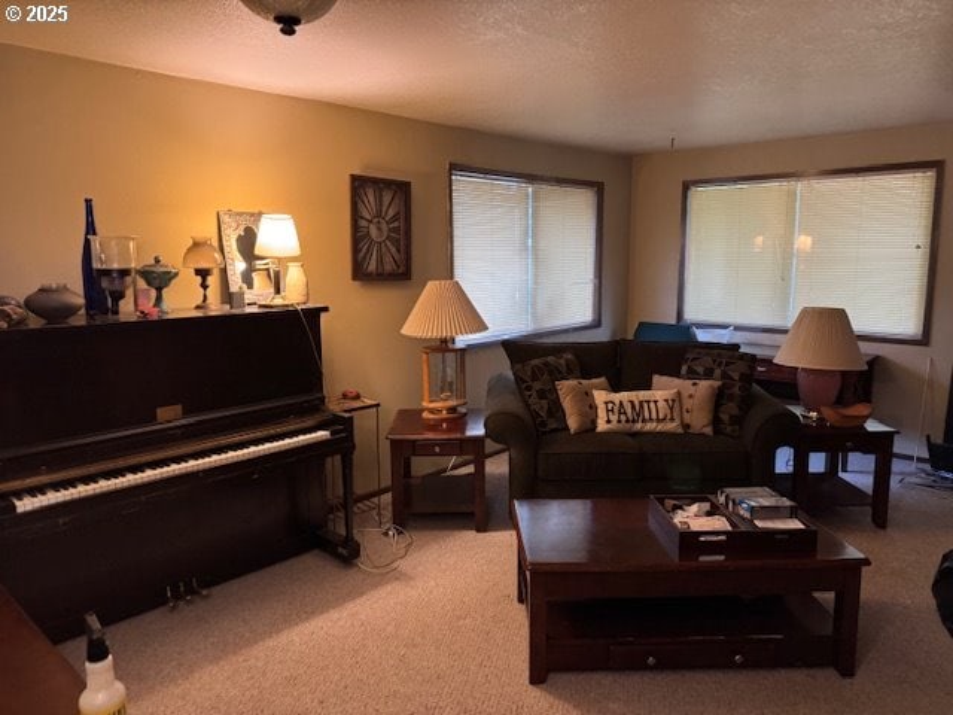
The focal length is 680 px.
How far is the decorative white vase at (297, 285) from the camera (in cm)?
325.2
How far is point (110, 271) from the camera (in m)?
2.631
